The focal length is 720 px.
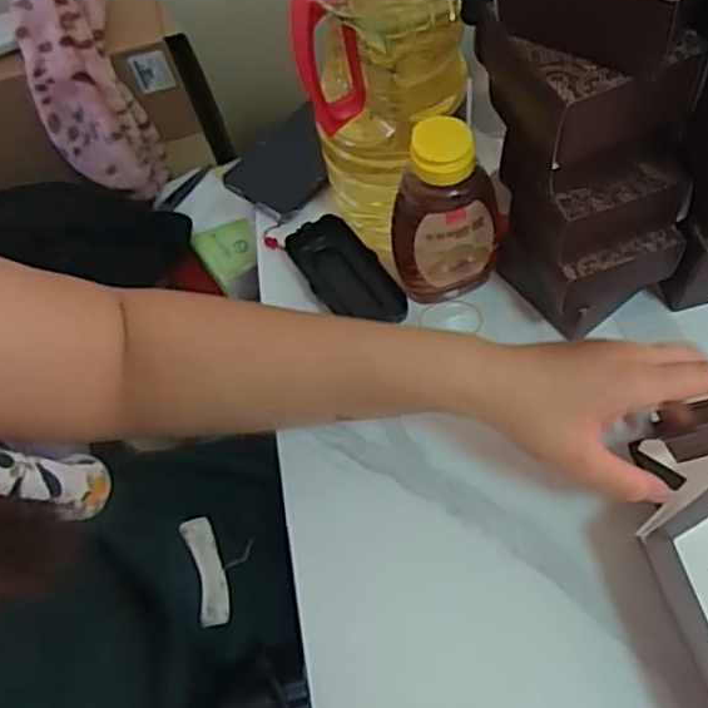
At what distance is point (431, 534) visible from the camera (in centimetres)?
47.9

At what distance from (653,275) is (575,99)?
0.184 m

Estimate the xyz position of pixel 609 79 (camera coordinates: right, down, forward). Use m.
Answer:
(0.127, -0.137, 0.333)

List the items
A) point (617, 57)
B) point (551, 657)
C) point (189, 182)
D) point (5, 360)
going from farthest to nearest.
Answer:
point (189, 182) → point (551, 657) → point (5, 360) → point (617, 57)

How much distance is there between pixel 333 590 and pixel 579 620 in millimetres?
155

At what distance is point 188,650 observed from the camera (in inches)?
17.53

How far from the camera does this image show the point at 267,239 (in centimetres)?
58.9

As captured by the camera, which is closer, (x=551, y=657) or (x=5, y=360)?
(x=5, y=360)

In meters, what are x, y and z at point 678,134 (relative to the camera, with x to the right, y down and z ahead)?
(0.191, -0.129, 0.390)

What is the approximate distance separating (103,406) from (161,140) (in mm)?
399

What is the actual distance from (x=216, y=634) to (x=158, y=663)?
44 mm

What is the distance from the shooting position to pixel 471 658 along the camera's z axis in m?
0.444

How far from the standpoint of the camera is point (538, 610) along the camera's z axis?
1.454 ft

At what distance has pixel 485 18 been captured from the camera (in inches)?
15.06

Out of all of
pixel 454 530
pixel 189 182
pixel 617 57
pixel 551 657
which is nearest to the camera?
pixel 617 57

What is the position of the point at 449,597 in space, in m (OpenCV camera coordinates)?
(0.063, 0.153, 0.462)

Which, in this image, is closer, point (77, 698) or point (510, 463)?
point (77, 698)

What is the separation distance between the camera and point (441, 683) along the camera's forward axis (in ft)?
1.451

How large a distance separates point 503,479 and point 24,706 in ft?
0.935

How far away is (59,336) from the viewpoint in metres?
0.394

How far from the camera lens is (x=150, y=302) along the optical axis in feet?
1.416

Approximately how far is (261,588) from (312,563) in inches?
1.65

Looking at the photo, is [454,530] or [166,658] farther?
[454,530]
